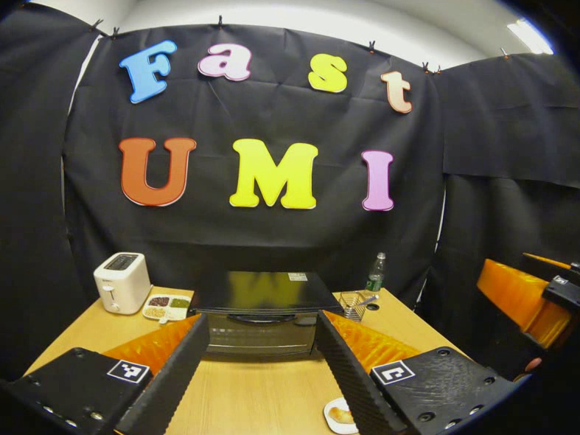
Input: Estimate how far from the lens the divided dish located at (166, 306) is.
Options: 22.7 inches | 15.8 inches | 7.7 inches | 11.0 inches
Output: 22.7 inches
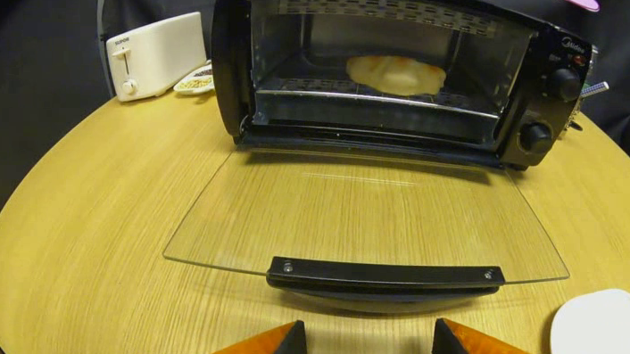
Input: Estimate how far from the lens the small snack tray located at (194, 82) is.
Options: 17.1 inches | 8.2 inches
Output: 17.1 inches
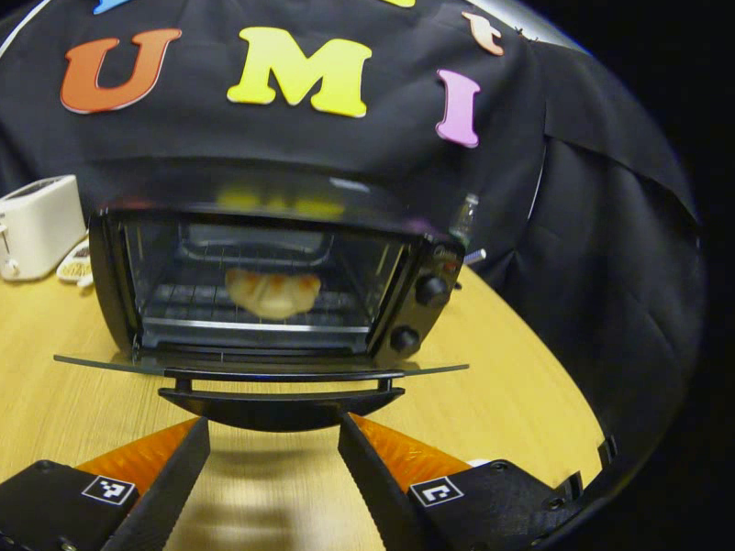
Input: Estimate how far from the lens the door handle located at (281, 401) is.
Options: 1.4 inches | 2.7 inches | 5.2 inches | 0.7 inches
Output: 5.2 inches
